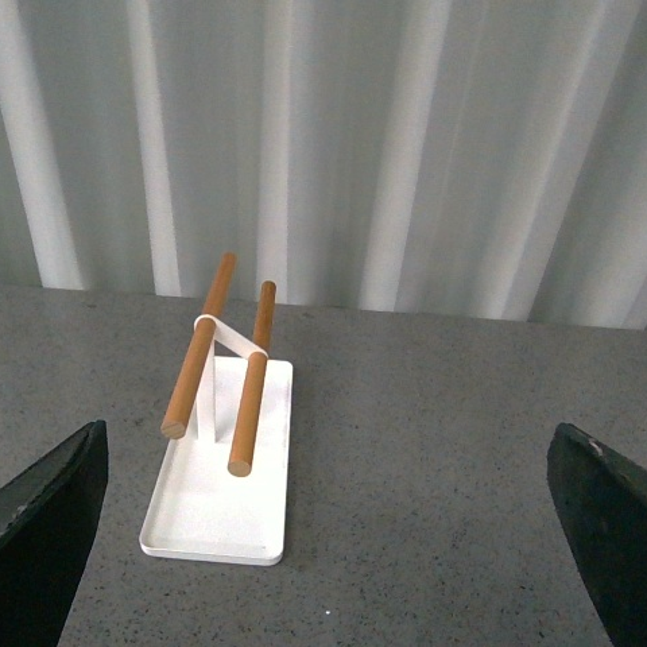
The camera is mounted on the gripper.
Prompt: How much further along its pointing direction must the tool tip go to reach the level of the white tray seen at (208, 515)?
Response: The axial distance from the jaws to the white tray is 8.4in.

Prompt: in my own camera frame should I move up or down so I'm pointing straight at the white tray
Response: In the camera picture, the jaws need to travel toward the white tray by going down.

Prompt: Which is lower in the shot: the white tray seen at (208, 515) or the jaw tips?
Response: The white tray seen at (208, 515) is lower in the shot.

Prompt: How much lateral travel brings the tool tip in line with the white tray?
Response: I need to move sideways to line up with the white tray, and the move is 2.4in left.

